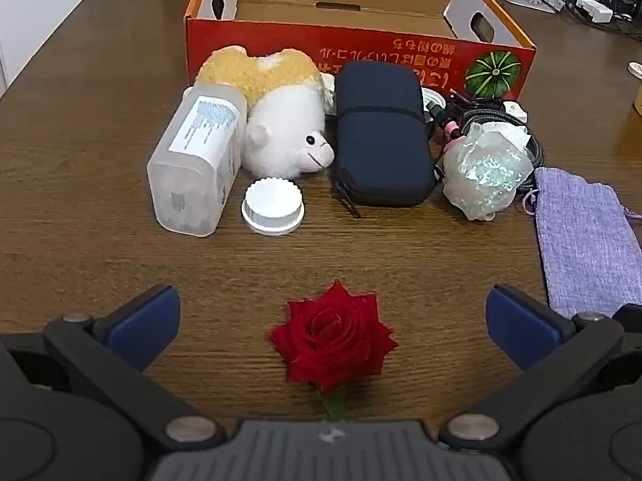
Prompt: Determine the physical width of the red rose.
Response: roughly 54 mm

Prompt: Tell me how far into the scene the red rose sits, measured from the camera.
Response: Somewhere near 221 mm.

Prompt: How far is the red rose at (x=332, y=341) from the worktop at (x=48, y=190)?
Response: Roughly 238 mm in a straight line.

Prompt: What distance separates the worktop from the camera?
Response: Roughly 311 mm from the viewpoint.

